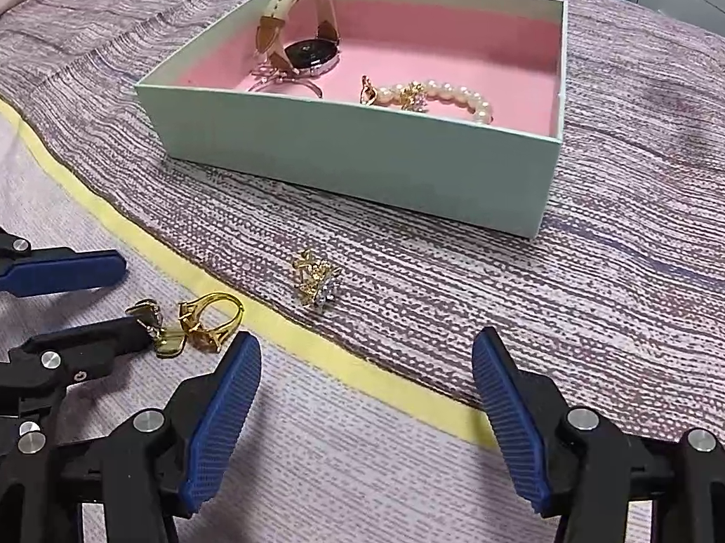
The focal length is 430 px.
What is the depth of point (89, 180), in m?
0.21
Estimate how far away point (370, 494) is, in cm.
10.7
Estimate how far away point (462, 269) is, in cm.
15.9
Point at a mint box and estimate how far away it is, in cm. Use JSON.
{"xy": [370, 153], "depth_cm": 16.4}
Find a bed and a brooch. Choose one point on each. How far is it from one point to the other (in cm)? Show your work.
Bed: at (721, 244), depth ≈ 14.9 cm
Brooch: at (317, 283), depth ≈ 15.2 cm
Offset in the image plane ≈ 18.1 cm
Depth offset = 15.2 − 14.9 = 0.3 cm
Total distance = √(offset in the image plane² + depth offset²) = √(18.1² + 0.3²) = 18.1 cm
